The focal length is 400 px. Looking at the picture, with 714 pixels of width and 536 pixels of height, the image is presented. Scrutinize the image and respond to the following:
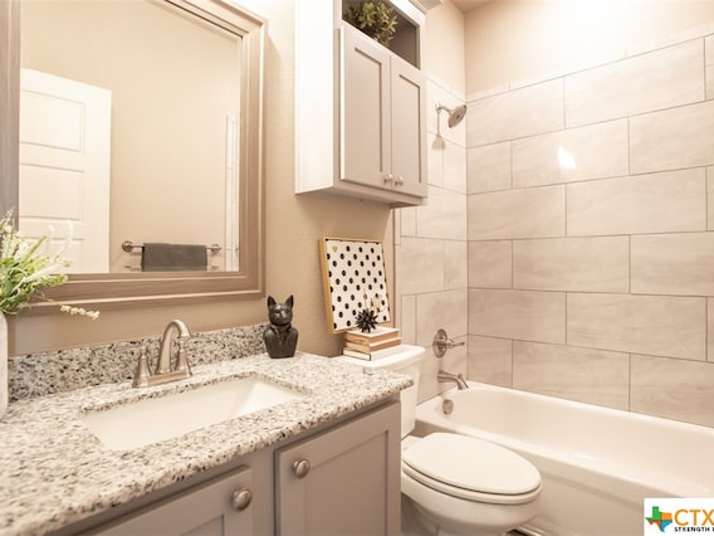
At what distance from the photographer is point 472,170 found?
8.64 ft

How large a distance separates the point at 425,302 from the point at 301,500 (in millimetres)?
1569

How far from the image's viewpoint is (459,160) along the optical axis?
102 inches

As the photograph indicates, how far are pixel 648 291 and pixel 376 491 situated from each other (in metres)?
1.81

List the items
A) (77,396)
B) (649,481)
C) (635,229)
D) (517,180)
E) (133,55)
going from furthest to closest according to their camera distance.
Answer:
(517,180), (635,229), (649,481), (133,55), (77,396)

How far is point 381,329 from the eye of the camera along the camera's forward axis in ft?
5.74

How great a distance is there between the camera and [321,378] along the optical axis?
3.67 ft

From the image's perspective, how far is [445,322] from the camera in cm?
245

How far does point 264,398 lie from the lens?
3.77 feet

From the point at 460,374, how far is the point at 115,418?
2040 millimetres

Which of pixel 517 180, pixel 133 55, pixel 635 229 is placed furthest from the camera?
pixel 517 180

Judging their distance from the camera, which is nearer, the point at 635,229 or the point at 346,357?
the point at 346,357

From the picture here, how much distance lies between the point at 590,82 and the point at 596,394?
1709mm

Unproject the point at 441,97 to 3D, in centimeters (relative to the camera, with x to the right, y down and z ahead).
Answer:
(52, -104, 243)

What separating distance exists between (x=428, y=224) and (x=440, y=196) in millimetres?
224

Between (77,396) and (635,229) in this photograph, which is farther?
(635,229)

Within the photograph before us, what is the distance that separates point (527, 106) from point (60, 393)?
102 inches

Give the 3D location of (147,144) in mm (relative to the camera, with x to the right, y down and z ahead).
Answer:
(-608, -360, 1149)

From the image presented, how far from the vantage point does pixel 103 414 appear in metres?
0.91

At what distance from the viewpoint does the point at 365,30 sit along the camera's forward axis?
5.44 ft

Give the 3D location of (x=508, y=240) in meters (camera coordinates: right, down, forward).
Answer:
(0.94, -0.17, 2.49)

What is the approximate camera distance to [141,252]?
113 cm

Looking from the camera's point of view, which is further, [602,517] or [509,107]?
[509,107]
